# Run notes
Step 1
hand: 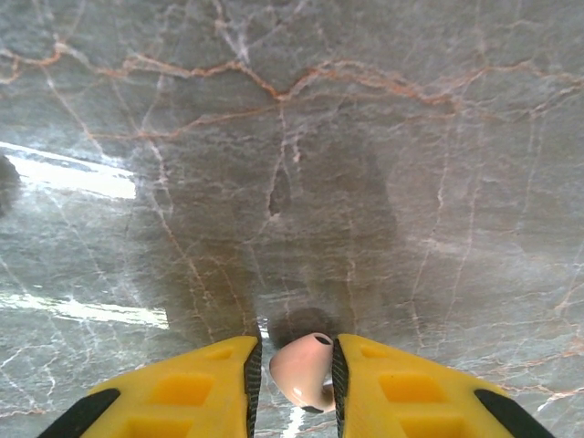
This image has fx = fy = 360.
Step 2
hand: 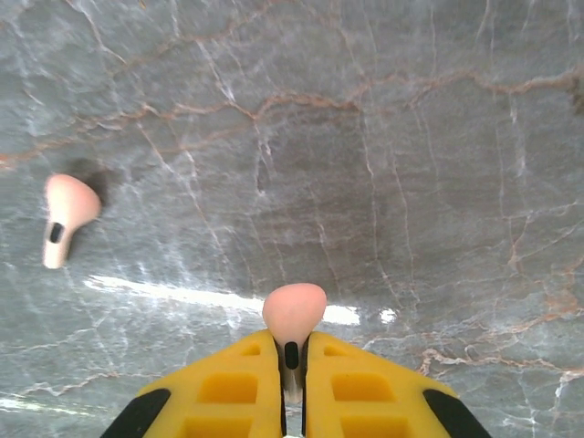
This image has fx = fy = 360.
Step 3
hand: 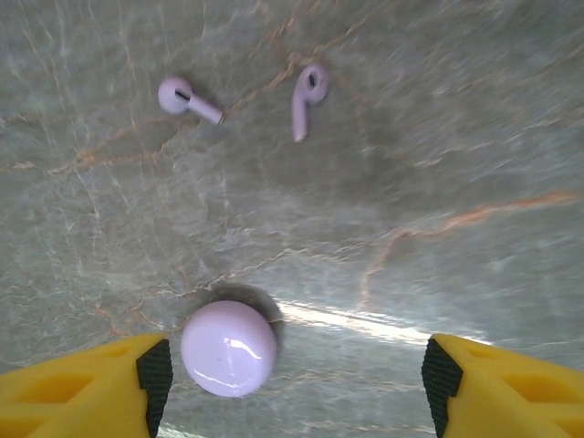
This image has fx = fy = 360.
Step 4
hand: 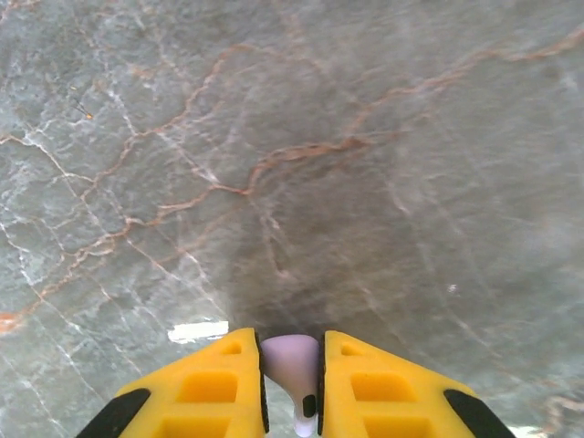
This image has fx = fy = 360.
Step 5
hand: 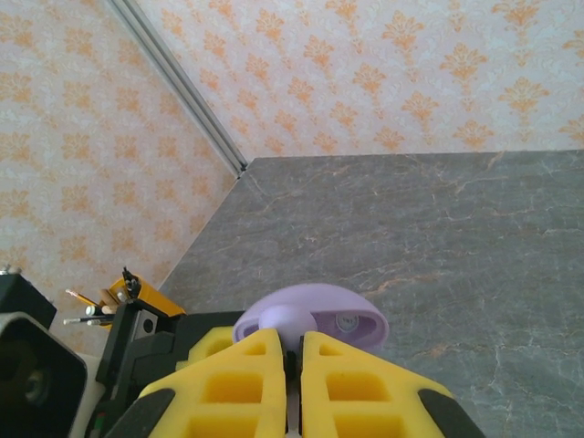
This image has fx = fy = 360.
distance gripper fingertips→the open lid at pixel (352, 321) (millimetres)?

24mm.

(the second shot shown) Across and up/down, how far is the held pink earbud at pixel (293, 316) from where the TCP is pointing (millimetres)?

Left by 1mm, up by 7mm.

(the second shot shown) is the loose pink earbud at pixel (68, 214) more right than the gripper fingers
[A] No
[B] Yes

[A]

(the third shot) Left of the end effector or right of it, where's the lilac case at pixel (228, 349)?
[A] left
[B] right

[A]

